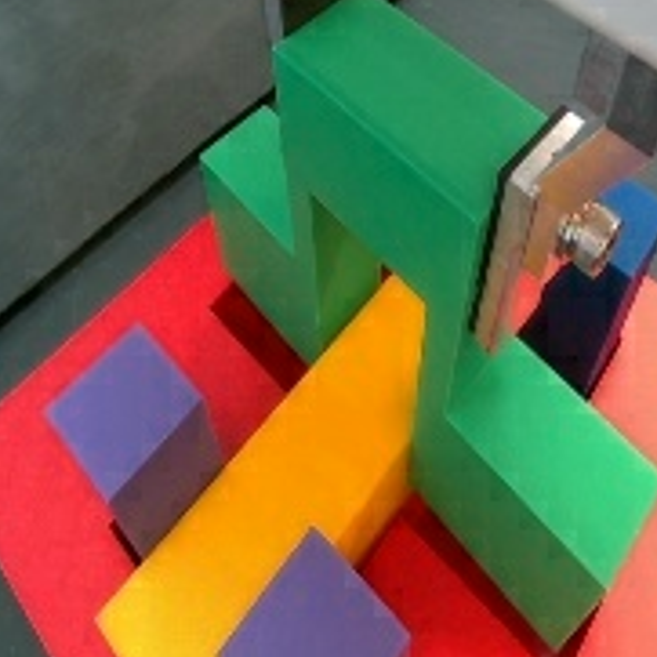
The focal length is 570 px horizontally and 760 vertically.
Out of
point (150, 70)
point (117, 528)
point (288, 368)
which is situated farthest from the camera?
point (150, 70)

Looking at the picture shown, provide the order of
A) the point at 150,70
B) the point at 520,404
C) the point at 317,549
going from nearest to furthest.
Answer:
the point at 317,549 < the point at 520,404 < the point at 150,70

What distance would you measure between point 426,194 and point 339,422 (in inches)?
2.76

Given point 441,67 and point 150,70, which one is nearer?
point 441,67

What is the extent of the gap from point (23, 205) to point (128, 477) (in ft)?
0.72

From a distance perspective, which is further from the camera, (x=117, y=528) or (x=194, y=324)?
(x=194, y=324)

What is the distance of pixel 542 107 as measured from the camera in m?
0.37

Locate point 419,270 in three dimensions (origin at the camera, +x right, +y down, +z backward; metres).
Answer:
(0.022, -0.011, -0.138)

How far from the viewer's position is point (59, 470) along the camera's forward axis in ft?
0.68

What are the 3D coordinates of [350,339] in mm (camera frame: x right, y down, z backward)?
(8, 3, -191)

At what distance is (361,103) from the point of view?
0.13 metres

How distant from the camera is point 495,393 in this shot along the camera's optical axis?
0.535 ft

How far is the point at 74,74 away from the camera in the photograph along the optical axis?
322 millimetres

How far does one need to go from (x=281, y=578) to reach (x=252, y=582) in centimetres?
3.2

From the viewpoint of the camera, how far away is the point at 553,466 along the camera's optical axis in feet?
0.50

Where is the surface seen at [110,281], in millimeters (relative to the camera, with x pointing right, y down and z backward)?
(-120, -20, -323)

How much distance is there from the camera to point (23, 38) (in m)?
0.31

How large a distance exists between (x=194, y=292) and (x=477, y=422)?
13.2 centimetres

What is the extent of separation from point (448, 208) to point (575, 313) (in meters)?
0.09

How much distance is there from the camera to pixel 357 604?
0.397 feet

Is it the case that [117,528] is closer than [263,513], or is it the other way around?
[263,513]

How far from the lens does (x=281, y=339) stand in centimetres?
24.0

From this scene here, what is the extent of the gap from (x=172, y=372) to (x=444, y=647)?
101 mm
